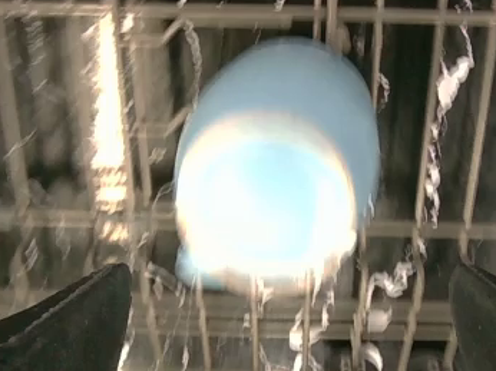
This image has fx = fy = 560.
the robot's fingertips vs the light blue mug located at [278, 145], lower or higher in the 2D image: lower
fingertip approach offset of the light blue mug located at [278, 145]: 4.2 cm
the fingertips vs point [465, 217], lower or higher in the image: lower
